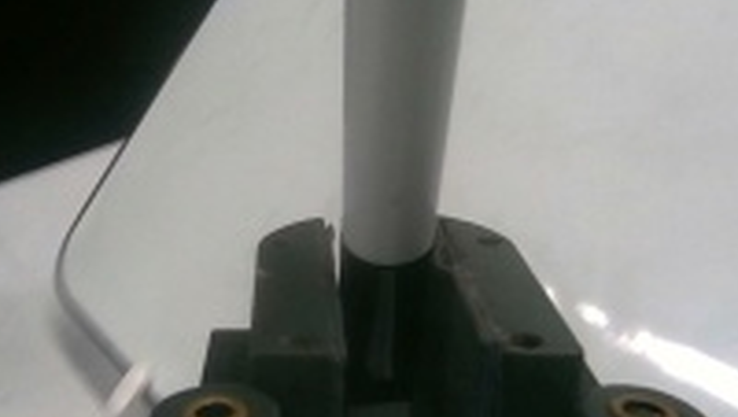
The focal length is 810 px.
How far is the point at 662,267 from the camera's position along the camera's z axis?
0.677ft

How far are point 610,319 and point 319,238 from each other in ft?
0.418

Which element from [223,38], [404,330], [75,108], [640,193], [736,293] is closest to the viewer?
[404,330]

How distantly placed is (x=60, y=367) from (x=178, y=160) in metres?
0.116

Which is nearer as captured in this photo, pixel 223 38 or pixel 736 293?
pixel 736 293

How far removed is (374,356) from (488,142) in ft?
0.555

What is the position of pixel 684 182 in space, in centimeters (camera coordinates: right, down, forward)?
(8.1, -0.6, 21.4)

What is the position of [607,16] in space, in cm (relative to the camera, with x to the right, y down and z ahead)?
(7.2, -5.8, 25.4)

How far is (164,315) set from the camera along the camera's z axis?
31.8cm

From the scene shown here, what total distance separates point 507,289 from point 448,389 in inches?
0.48

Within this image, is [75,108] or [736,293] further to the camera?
[75,108]

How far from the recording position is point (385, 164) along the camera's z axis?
0.087m

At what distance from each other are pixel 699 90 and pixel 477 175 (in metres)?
0.066

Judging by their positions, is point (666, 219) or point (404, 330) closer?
point (404, 330)

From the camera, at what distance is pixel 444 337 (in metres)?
0.088

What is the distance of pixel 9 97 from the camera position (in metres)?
0.659

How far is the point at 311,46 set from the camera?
1.106ft

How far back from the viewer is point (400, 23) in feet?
0.253

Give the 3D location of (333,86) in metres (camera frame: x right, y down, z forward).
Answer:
(-0.014, -0.047, 0.317)

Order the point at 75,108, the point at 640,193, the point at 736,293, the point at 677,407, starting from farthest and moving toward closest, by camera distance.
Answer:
the point at 75,108, the point at 640,193, the point at 736,293, the point at 677,407

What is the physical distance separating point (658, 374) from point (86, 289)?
0.259 meters

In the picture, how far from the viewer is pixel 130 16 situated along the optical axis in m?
0.695

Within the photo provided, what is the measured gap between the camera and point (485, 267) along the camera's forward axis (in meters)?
0.092
